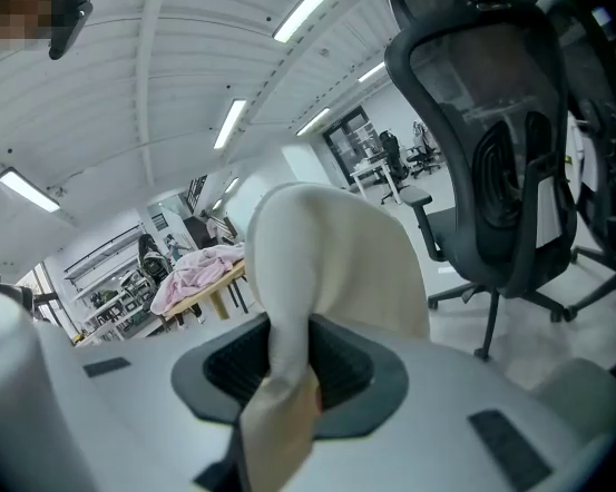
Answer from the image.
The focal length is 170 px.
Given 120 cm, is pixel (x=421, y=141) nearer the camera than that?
No

